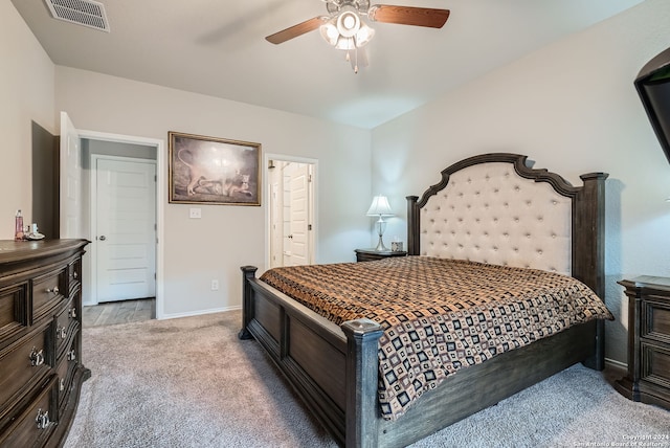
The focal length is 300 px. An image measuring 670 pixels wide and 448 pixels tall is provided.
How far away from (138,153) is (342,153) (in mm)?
2944

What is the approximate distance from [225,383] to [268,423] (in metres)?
0.54

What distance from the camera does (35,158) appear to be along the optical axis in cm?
244

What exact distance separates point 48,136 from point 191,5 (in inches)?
72.7

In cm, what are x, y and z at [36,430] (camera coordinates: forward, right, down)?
(115, -114, 79)

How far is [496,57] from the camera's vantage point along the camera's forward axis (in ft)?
8.98

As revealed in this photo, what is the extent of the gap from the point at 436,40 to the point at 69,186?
10.9 feet

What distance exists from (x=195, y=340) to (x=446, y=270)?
2.31 metres

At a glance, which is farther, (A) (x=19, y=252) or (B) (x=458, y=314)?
(B) (x=458, y=314)

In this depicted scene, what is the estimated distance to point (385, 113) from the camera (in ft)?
13.4

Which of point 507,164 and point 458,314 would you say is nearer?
point 458,314

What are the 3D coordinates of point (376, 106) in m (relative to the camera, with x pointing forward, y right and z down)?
(3.84, 0.53, -1.50)

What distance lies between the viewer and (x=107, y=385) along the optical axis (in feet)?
6.45

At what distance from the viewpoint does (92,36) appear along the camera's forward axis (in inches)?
96.0

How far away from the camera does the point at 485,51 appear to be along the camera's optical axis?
265cm

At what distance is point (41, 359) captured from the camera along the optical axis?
3.94ft

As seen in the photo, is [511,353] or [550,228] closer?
[511,353]

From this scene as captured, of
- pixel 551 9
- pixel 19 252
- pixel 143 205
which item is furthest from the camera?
pixel 143 205

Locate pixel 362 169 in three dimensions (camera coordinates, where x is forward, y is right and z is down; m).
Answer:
(4.70, 0.43, -0.85)

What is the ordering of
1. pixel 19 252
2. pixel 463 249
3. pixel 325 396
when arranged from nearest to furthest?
pixel 19 252
pixel 325 396
pixel 463 249

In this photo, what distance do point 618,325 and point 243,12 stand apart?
354cm

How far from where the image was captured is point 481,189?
2975mm

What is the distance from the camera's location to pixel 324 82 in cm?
320
